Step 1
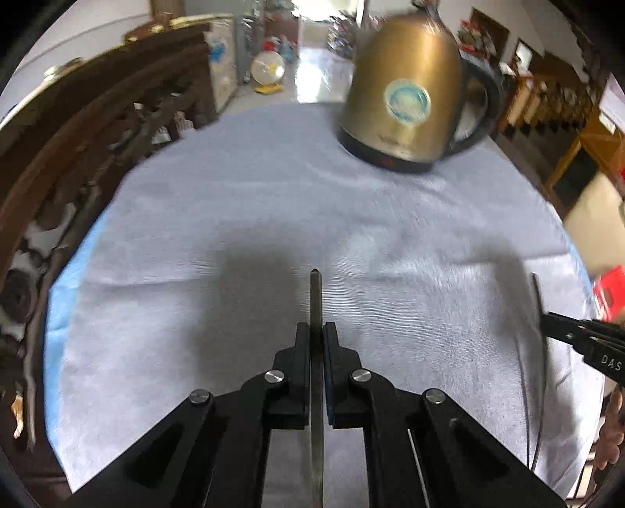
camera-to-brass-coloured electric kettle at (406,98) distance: 0.214 m.
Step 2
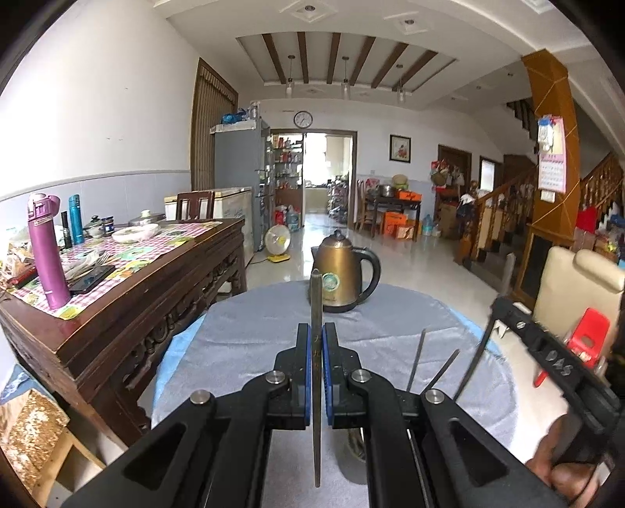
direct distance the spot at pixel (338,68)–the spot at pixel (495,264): 3.585 m.
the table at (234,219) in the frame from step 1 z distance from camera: 0.240 m.
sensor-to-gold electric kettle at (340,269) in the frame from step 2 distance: 0.683 m.
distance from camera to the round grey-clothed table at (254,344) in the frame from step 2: 0.558 m.
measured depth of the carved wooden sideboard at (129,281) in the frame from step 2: 0.393 m.
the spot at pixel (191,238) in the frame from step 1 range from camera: 0.224 m.
